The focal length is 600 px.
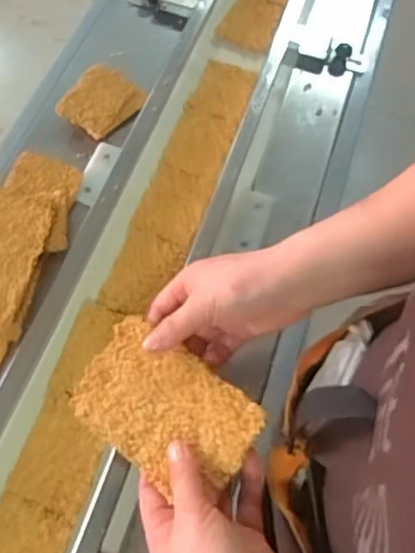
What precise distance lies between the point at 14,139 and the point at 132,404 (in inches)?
13.28

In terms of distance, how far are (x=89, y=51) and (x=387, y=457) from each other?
59.6 cm

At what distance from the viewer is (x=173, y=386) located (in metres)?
0.495

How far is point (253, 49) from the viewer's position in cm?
75.0

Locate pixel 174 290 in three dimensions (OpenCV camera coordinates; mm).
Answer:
(-30, 9, 520)

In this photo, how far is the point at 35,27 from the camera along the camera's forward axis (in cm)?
163.5

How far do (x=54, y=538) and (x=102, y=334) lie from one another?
0.170 metres

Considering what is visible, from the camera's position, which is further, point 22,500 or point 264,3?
point 264,3

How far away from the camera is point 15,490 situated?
0.536 meters

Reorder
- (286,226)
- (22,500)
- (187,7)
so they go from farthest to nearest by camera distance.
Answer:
1. (187,7)
2. (286,226)
3. (22,500)

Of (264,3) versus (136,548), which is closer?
(136,548)

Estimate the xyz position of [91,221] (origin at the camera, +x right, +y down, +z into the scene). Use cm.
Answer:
(-12.3, -5.8, 62.7)

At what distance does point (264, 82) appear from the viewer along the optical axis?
71.5cm

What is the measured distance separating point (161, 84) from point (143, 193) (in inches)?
5.68

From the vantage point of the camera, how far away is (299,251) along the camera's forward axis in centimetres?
46.5

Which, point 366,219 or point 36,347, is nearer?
point 366,219

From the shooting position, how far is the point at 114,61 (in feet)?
2.364

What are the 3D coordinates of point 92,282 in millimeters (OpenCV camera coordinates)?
(-119, 5, 621)

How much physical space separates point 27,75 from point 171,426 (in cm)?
137.2

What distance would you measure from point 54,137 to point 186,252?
0.210 meters

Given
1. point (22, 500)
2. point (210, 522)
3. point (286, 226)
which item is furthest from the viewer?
point (286, 226)

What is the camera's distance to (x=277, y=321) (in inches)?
19.51

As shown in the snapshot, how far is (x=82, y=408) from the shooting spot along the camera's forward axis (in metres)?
0.499
